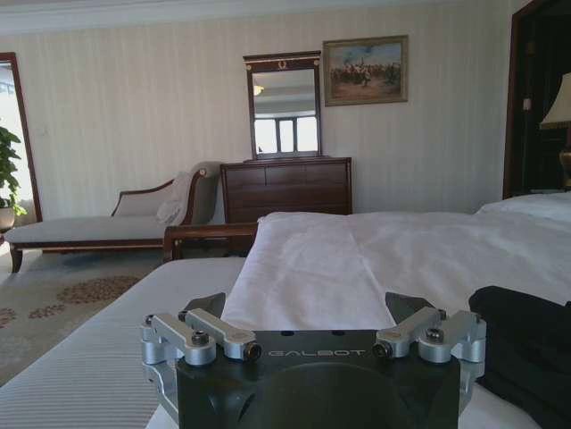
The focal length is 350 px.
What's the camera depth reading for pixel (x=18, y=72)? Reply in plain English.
Maybe 3.43 m.
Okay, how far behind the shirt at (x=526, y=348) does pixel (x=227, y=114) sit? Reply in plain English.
3.03 m behind.
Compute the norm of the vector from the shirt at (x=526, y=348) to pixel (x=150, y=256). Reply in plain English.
About 3.31 m.
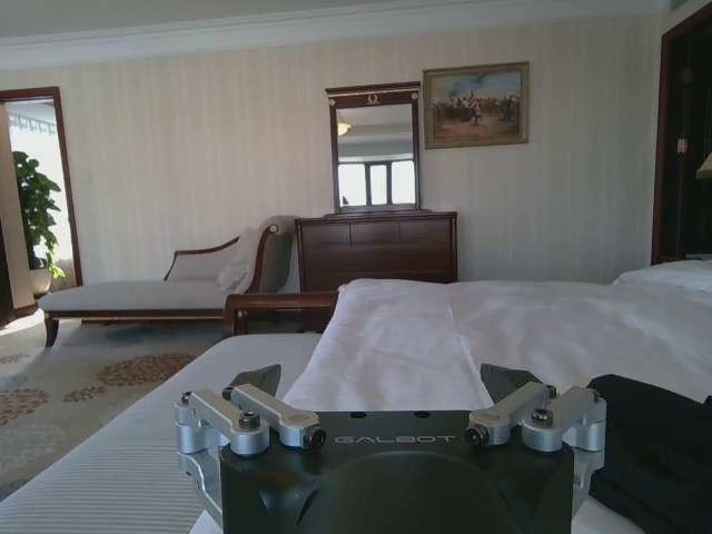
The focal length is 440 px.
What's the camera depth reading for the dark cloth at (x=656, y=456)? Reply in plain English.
Maybe 0.38 m.
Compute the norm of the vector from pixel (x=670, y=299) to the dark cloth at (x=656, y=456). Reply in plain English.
About 0.99 m.
